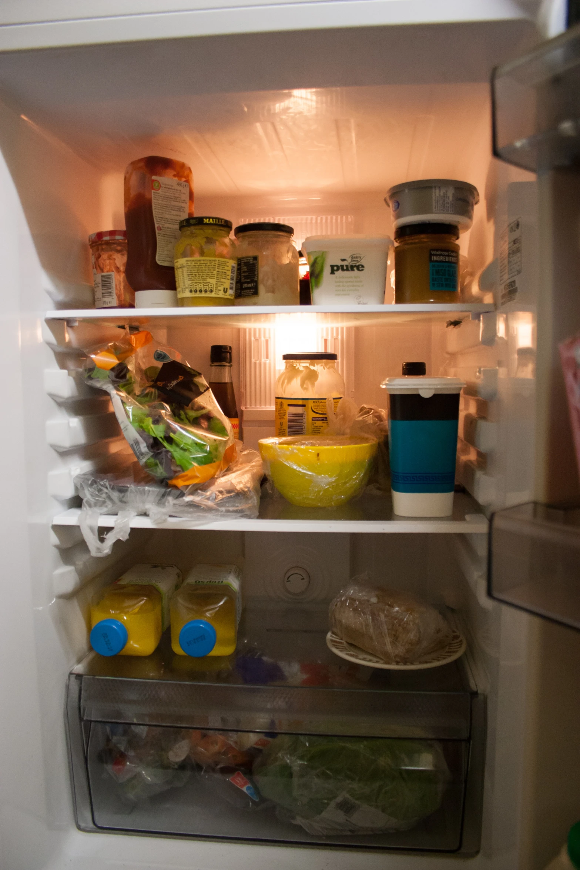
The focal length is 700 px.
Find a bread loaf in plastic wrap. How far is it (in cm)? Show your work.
Position in the image: (388, 623)
Edge pixels: (330, 605), (448, 642)
Apparent size = sqrt((448 - 330)^2 + (642 - 605)^2) = 124 px
True size: about 15.1 cm
Distance = focal length * true size / apparent size = 700 * 15.1 / 124 = 85.2 cm
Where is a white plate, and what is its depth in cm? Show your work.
Position in the image: (375, 661)
Edge pixels: (328, 647), (462, 654)
Apparent size = sqrt((462 - 328)^2 + (654 - 647)^2) = 134 px
True size: about 16.4 cm
Distance = focal length * true size / apparent size = 700 * 16.4 / 134 = 85.7 cm
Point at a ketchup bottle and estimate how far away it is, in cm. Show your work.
Position in the image: (156, 226)
Edge pixels: (148, 306), (159, 158)
Apparent size = sqrt((159 - 148)^2 + (306 - 158)^2) = 148 px
True size: about 18.8 cm
Distance = focal length * true size / apparent size = 700 * 18.8 / 148 = 88.9 cm
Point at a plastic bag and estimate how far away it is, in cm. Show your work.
Position in the image: (352, 781)
Edge pixels: (255, 778), (446, 785)
Apparent size = sqrt((446 - 255)^2 + (785 - 778)^2) = 191 px
True size: about 22.6 cm
Distance = focal length * true size / apparent size = 700 * 22.6 / 191 = 82.8 cm
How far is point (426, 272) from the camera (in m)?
0.81
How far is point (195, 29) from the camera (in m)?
0.66
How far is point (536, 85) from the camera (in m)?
0.51
